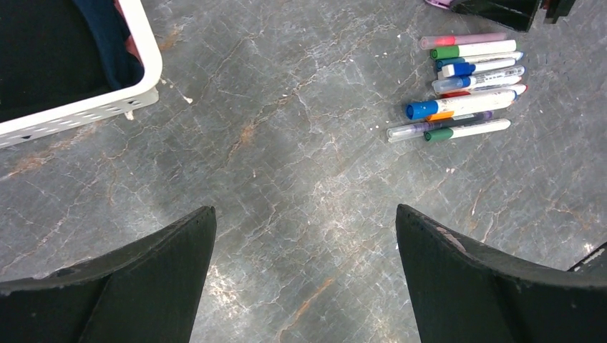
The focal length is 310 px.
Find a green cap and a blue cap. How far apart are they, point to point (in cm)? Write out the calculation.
Green cap: pixel (443, 53), depth ≈ 33.3 cm
Blue cap: pixel (420, 110), depth ≈ 31.4 cm
Difference across the image ≈ 7.4 cm
Depth difference = 33.3 - 31.4 = 1.9 cm
Distance = sqrt(difference across the image^2 + depth difference^2) = sqrt(7.4^2 + 1.9^2) = 7.6 cm
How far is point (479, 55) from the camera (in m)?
0.354
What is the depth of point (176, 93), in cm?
26.2
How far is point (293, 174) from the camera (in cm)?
29.7
